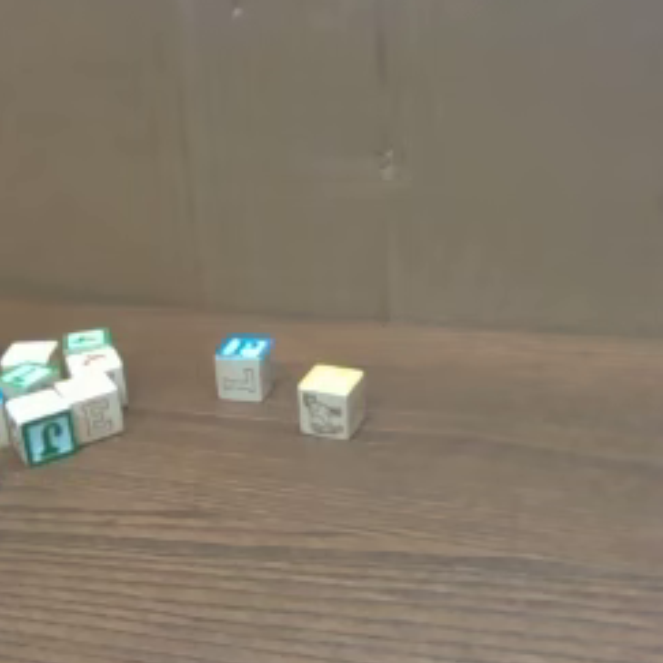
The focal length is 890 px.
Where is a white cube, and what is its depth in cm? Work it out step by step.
Location: (331, 388)
Edge pixels: (331, 366), (331, 437)
Span in pixels = 437 − 366 = 71 px
Physical span ≈ 4.0 cm
Depth = focal length × physical span ÷ span in pixels = 890 × 4.0 ÷ 71 = 50.1 cm
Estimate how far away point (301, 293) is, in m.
0.668
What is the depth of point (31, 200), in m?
0.725
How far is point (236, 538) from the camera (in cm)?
42.6
